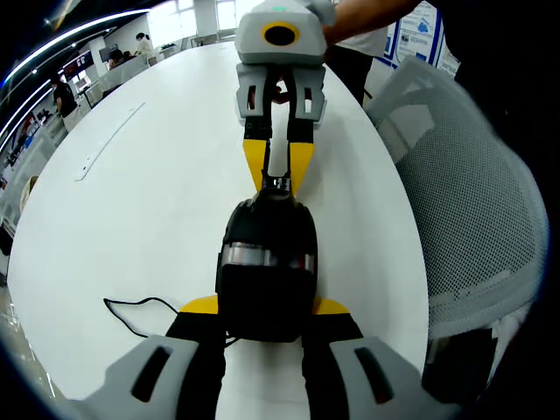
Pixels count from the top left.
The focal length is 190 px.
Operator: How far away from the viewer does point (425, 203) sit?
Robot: Roughly 20.7 centimeters.
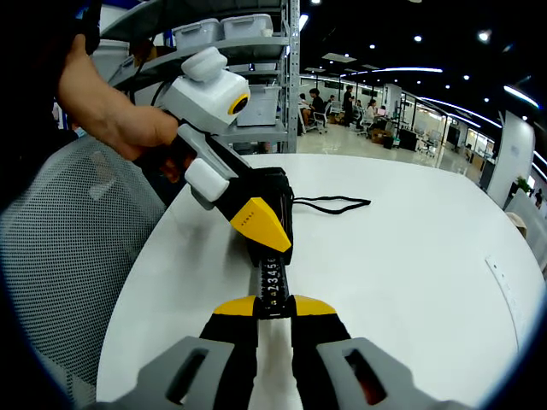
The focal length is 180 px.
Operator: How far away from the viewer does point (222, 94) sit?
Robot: Roughly 13.7 centimeters.
